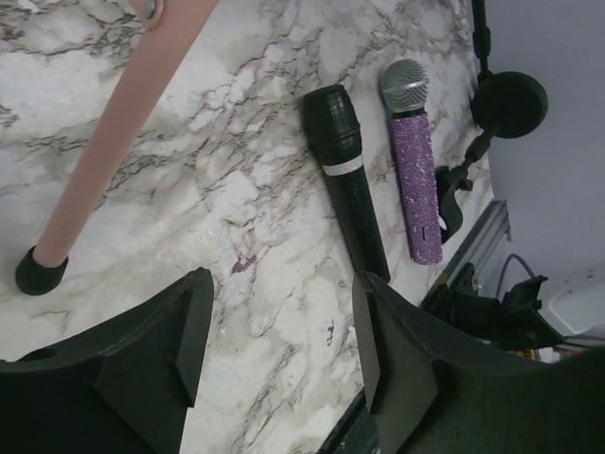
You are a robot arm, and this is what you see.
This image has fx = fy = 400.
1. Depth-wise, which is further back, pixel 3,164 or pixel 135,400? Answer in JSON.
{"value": "pixel 3,164"}
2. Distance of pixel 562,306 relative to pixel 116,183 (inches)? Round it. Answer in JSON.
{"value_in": 19}
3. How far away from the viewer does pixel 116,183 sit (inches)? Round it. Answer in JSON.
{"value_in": 9}
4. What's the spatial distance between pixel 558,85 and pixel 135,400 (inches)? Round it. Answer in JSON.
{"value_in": 30}
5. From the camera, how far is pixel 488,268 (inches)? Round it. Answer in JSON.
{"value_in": 29}
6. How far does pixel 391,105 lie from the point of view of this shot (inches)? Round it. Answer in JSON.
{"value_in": 17}
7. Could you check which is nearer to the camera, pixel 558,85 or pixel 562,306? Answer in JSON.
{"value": "pixel 562,306"}
